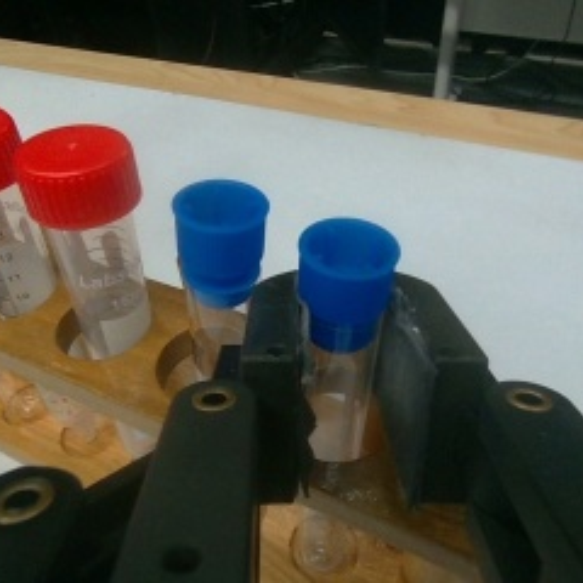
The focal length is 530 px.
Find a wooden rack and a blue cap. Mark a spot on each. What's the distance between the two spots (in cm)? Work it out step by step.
Wooden rack: at (115, 382), depth ≈ 11.3 cm
Blue cap: at (219, 207), depth ≈ 7.9 cm
Offset across the image ≈ 4.2 cm
Depth offset = 11.3 − 7.9 = 3.4 cm
Straight-line distance = √(offset across the image² + depth offset²) = √(4.2² + 3.4²) = 5.4 cm
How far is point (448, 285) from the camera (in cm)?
24.9
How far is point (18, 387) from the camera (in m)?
0.20
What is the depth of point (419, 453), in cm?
7.4
